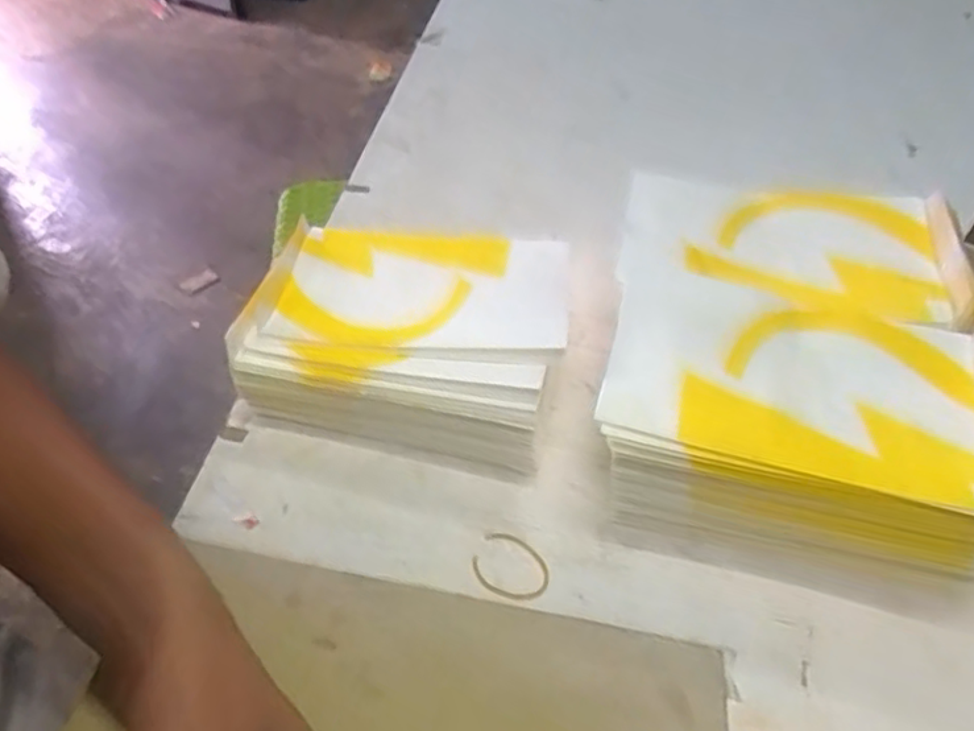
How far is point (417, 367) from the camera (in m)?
0.444
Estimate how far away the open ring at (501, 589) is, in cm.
39.0
